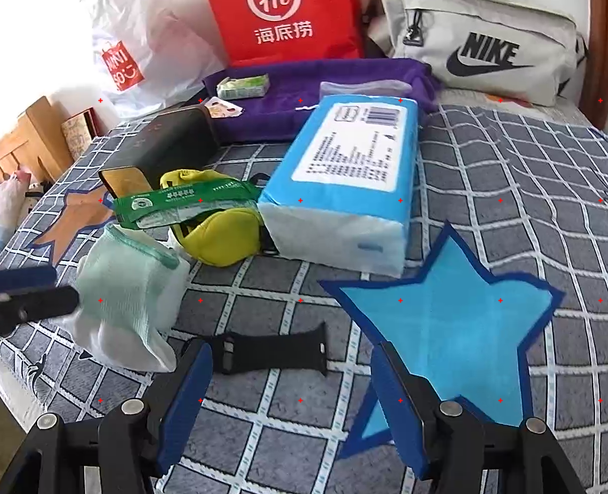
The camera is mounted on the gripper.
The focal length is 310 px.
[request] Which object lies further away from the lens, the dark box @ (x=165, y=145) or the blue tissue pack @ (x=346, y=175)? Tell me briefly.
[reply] the dark box
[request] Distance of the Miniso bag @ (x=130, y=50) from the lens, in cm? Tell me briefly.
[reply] Its depth is about 37.7 centimeters.
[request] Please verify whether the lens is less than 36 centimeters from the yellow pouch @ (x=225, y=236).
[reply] Yes.
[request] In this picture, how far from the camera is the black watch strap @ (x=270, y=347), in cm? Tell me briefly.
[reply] Around 17.8 centimeters.
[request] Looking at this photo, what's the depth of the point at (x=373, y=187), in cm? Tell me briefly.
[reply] Approximately 17.4 centimeters.
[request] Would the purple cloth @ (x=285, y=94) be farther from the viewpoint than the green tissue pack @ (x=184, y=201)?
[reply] Yes.
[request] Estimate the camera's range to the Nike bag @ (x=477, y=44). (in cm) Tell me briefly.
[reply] The camera is 32.1 centimeters from the Nike bag @ (x=477, y=44).
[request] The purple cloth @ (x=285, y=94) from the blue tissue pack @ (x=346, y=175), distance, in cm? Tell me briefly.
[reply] Approximately 30.4 centimeters.
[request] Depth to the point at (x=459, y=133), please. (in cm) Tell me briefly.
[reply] Looks like 29.5 centimeters.
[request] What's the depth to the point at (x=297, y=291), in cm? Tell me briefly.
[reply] It's 20.0 centimeters away.
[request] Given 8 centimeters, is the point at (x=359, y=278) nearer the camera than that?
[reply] No.
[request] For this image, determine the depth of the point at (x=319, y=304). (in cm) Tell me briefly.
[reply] It's 19.0 centimeters away.
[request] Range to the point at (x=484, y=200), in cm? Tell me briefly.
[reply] About 22.5 centimeters.
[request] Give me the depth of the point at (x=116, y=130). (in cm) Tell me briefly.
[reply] Close to 49.6 centimeters.
